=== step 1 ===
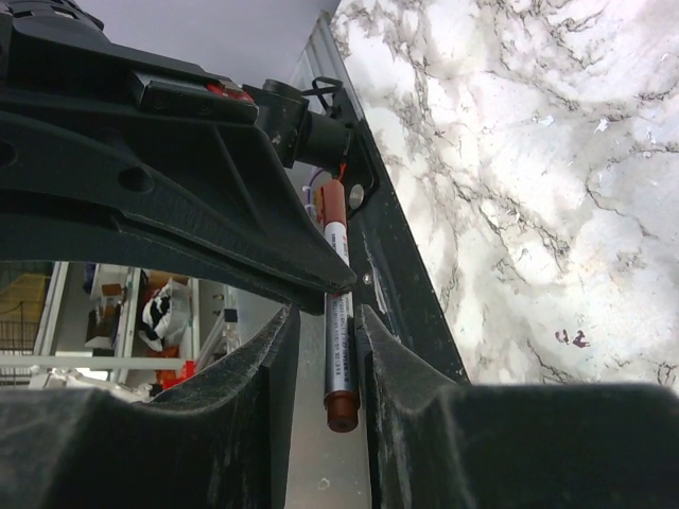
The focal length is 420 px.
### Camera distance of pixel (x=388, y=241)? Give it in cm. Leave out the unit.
43.4

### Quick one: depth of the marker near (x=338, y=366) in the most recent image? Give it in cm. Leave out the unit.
12.8

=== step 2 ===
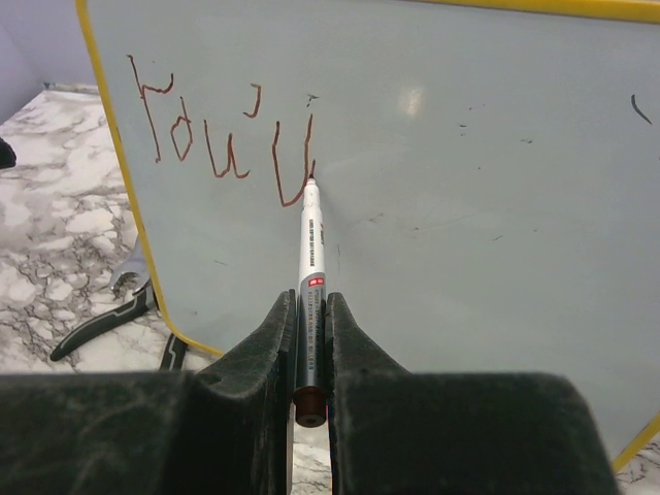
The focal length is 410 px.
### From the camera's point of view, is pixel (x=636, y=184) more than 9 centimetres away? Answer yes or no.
yes

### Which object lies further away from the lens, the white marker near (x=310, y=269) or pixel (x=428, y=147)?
pixel (x=428, y=147)

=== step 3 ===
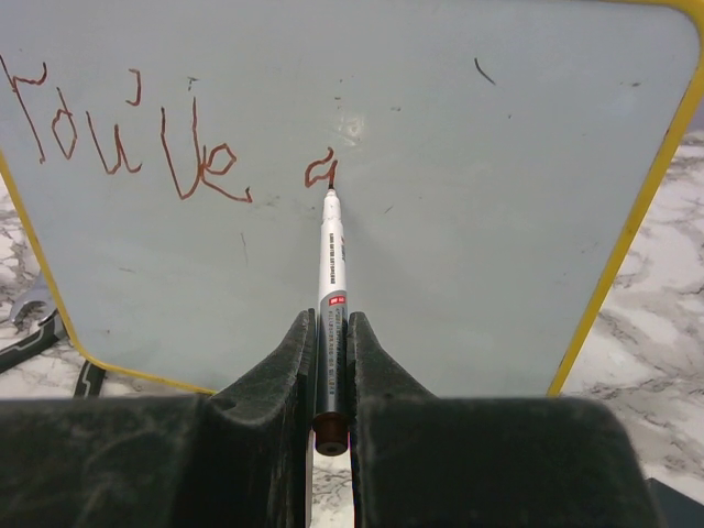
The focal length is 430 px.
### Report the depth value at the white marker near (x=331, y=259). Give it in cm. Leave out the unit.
16.3

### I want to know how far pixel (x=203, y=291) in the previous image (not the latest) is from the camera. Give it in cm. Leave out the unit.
30.7

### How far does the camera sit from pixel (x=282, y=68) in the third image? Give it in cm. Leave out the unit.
18.6

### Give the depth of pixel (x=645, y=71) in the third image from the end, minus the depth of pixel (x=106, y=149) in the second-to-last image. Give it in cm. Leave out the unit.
-32.5

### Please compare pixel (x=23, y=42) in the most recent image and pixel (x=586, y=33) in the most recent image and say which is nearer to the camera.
pixel (x=586, y=33) in the most recent image

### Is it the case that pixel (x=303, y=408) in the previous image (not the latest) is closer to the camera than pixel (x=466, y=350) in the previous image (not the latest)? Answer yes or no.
yes

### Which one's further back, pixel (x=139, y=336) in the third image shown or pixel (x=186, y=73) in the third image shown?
pixel (x=139, y=336) in the third image shown

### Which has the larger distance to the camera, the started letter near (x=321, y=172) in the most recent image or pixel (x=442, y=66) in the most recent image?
started letter near (x=321, y=172) in the most recent image

